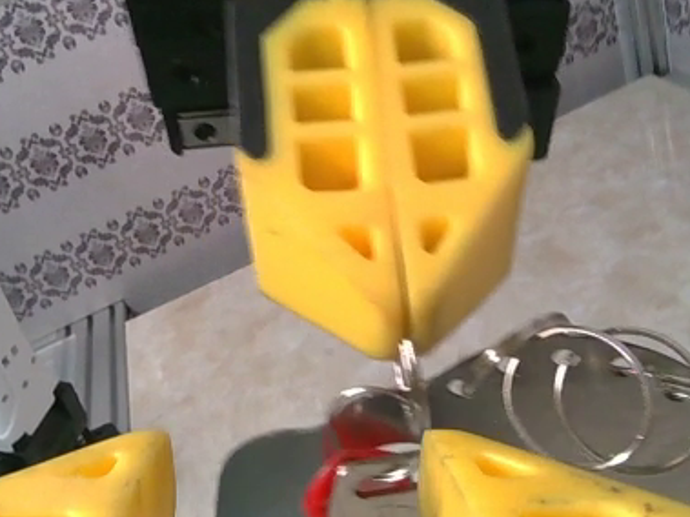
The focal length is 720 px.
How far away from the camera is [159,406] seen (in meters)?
0.70

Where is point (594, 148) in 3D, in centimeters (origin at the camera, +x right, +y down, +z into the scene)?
(27.6, -12.3, 80.6)

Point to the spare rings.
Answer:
(585, 388)

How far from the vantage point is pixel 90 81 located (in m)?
0.74

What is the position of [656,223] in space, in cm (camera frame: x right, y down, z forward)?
(28.6, -3.4, 67.9)

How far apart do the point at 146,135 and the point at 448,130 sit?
71.8 centimetres

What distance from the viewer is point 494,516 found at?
0.07 metres

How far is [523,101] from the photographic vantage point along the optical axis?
0.12 m

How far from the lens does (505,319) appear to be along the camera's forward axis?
0.65 metres

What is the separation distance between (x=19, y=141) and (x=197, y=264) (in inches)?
10.17

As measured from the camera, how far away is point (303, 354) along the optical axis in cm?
69.6

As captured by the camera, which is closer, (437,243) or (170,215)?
(437,243)

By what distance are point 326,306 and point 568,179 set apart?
0.71 m

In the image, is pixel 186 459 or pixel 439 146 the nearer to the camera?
pixel 439 146

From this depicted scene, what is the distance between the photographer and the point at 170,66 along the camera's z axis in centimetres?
16.2

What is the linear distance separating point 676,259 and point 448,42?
572 millimetres

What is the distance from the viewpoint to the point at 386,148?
12.0cm
